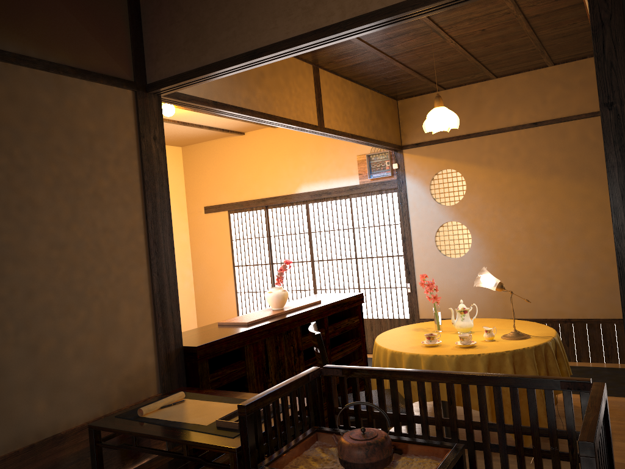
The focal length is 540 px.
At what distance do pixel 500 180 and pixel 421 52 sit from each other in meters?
1.85

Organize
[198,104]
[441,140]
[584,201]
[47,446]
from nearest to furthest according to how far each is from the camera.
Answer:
1. [47,446]
2. [198,104]
3. [584,201]
4. [441,140]

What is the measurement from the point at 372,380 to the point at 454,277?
7.88 feet

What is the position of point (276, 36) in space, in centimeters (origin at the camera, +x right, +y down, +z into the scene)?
(-17, -89, 263)

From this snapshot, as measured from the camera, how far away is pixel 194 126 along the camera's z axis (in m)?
6.80

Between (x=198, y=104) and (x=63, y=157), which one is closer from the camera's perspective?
(x=63, y=157)

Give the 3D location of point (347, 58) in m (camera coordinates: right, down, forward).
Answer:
(0.31, -1.40, 4.74)

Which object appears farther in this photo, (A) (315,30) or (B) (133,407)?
(B) (133,407)

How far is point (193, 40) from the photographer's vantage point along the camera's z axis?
9.56ft

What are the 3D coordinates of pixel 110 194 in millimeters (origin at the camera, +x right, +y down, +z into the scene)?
(-1059, -127, 2831)

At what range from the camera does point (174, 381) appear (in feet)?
10.1

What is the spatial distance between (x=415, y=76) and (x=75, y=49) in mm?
3550

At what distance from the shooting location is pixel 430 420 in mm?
2236

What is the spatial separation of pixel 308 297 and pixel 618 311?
306cm

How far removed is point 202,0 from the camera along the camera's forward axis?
2.87 metres

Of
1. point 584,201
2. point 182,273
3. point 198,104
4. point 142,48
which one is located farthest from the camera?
point 182,273

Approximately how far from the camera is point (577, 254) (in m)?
5.48

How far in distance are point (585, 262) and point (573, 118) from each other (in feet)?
4.80

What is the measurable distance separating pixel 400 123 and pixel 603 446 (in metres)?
5.08

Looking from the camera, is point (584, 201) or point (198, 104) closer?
point (198, 104)

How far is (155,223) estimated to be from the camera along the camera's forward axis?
120 inches

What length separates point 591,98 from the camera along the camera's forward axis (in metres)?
5.38

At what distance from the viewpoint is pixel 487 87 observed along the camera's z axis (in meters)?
5.90
